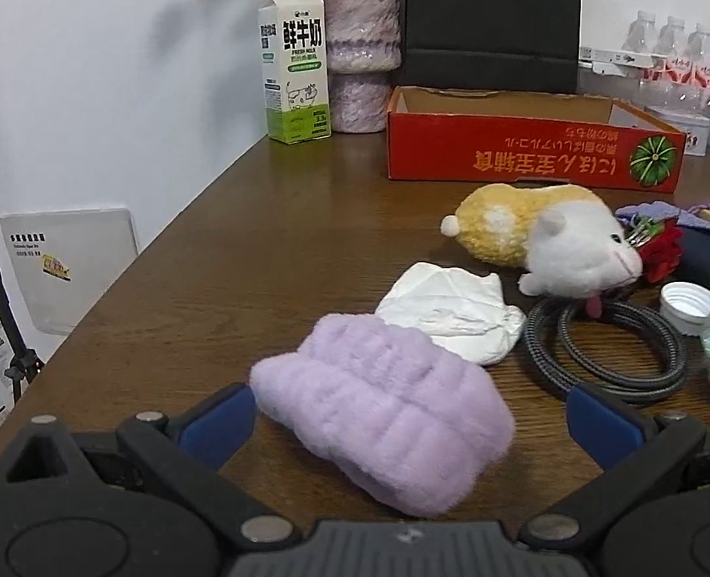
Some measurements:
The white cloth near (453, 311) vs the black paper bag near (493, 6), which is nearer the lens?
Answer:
the white cloth
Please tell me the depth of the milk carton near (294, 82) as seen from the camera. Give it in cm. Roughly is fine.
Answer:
around 62 cm
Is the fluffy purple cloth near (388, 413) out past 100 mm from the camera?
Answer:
yes
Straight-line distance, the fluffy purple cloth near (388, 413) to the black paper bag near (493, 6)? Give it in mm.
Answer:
around 633 mm
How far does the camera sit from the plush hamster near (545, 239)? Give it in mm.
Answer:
around 231 mm
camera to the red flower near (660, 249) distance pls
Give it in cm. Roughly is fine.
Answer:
around 27 cm
